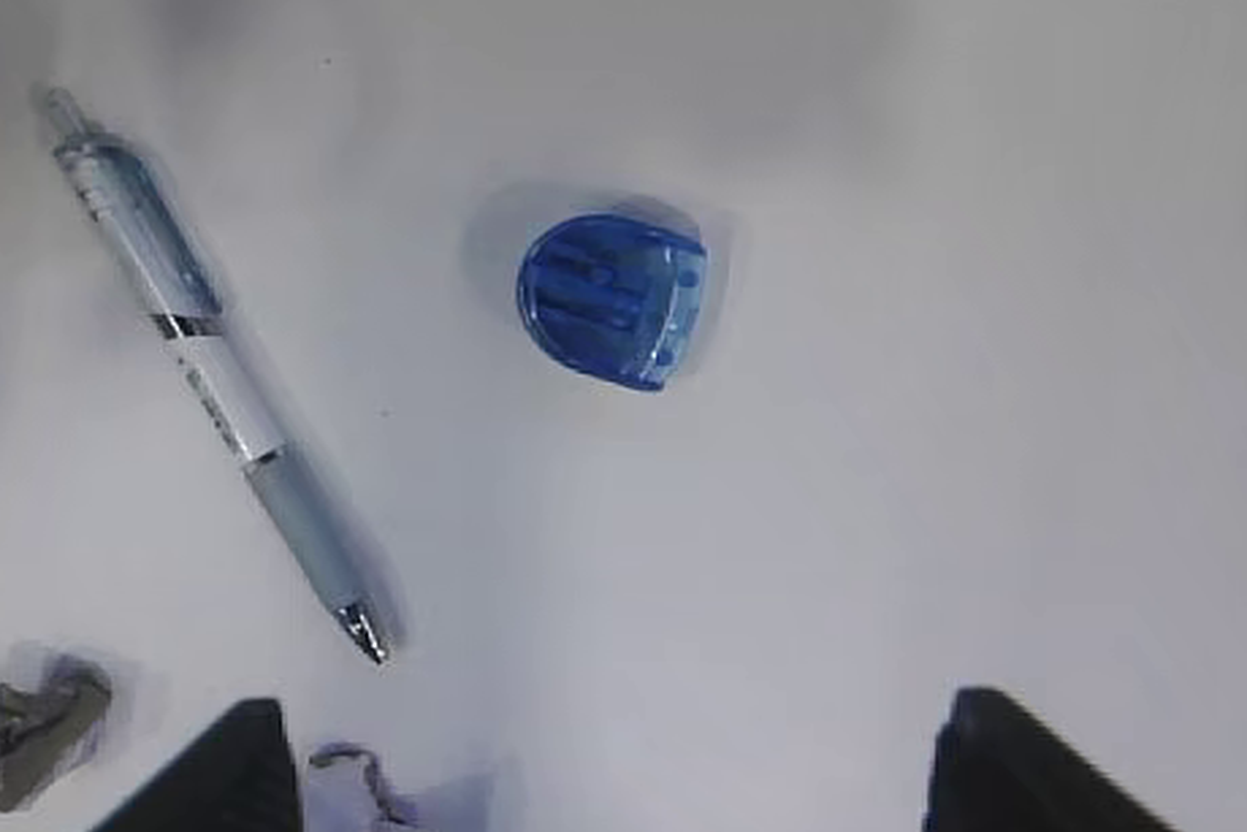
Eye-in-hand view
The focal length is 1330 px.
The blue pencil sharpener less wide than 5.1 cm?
yes
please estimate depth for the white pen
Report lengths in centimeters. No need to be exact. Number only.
30
